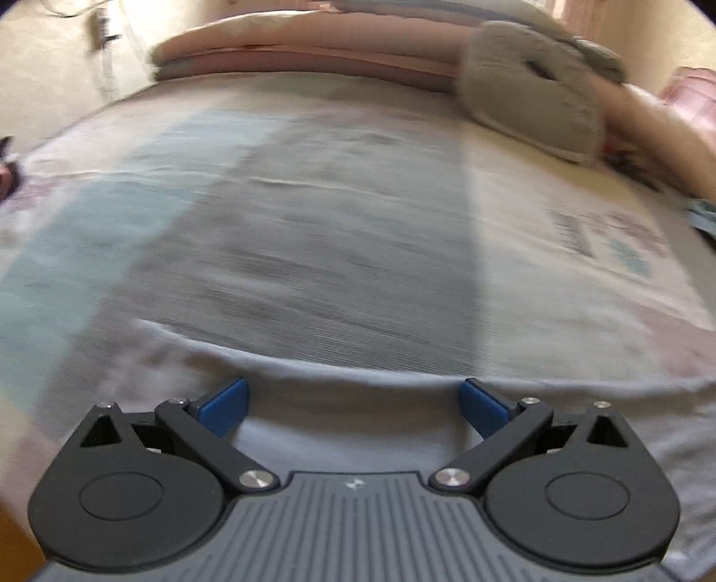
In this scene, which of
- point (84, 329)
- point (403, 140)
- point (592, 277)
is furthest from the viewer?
point (403, 140)

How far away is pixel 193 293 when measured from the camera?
18.9cm

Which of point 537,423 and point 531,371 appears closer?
point 537,423

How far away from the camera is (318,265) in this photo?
213mm

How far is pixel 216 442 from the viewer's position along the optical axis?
7.2cm

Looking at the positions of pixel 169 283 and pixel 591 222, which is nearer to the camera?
pixel 169 283

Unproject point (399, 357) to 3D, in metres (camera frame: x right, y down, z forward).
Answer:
(0.023, 0.029, 0.171)

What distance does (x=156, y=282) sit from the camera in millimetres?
192

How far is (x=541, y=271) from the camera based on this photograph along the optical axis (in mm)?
232

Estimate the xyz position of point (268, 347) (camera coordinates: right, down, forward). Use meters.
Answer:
(-0.044, 0.023, 0.168)

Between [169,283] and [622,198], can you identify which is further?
[622,198]

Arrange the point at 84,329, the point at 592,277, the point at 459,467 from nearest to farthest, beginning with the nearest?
the point at 459,467, the point at 84,329, the point at 592,277

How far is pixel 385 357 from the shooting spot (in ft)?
0.56

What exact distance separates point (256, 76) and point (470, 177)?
2.065ft

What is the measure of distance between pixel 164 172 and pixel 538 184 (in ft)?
1.44

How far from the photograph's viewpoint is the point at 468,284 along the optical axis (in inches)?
8.36

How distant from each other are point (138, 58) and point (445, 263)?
1.82 m

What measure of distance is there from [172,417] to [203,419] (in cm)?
1.7

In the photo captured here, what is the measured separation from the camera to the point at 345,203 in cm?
26.5

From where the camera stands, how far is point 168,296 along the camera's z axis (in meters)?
0.19

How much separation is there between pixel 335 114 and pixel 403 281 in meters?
0.36

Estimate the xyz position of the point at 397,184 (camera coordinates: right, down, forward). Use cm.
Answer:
(4.0, -11.0, 29.6)

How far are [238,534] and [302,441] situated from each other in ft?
0.31
